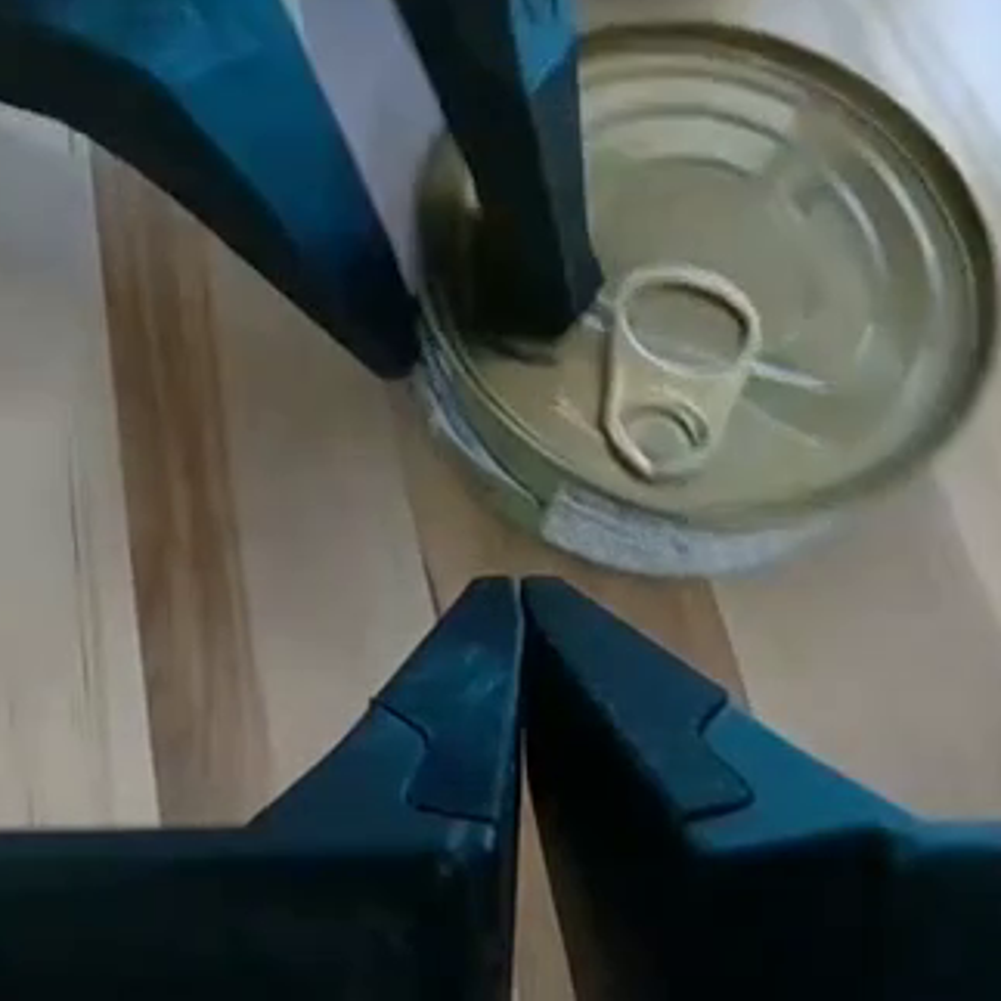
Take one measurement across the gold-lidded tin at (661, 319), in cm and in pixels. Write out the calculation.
True span: about 9.4 cm
Edges: (469, 463), (919, 128)
Span in the image = sqrt((919 - 469)^2 + (463 - 128)^2) = 561 px
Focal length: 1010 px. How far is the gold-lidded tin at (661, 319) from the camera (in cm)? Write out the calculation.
Distance = focal length * true span / span in the image = 1010 * 9.4 / 561 = 16.9 cm
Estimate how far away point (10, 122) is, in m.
0.187
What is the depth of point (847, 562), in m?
0.161
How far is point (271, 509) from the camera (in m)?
0.159
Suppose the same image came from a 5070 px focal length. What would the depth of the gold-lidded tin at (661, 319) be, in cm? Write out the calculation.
Distance = focal length * true span / span in the image = 5070 * 9.4 / 561 = 85.0 cm
